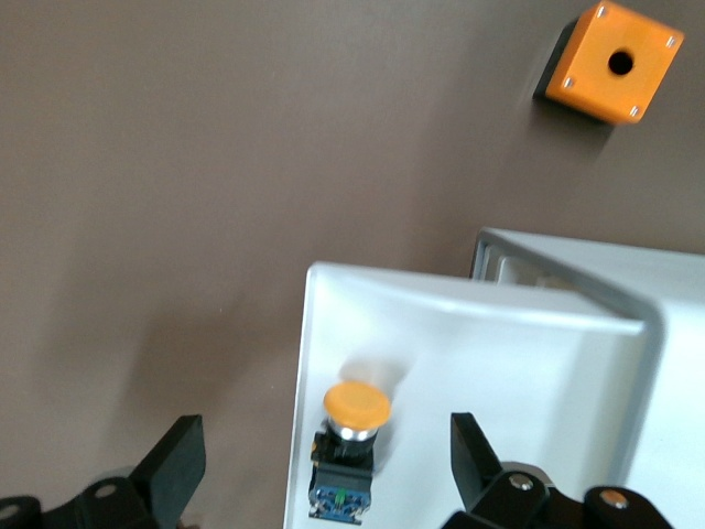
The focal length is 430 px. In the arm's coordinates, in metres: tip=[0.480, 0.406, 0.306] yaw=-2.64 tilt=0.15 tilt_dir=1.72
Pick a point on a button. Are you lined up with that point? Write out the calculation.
Button: at (353, 442)
Going straight down, the gripper lands at: (341, 337)
Gap right in the picture: about 0.007 m
Gap up in the picture: about -0.056 m
Picture right, in the arm's axes = (cos(yaw), sin(yaw)) = (cos(-2.64), sin(-2.64)) = (-0.877, -0.481)
Picture up, in the arm's axes = (-sin(yaw), cos(yaw)) = (0.481, -0.877)
Move = gap right * picture right + gap up * picture up = 0.007 * (-0.877, -0.481) + (-0.056) * (0.481, -0.877) = (-0.033, 0.046) m
Target = tip + move = (0.480, 0.406) + (-0.033, 0.046) = (0.447, 0.452) m
Distance to move = sqrt((-0.033)^2 + 0.046^2) = 0.057 m
Lined up (within 0.02 m)? 0.057 >= 0.02, so no
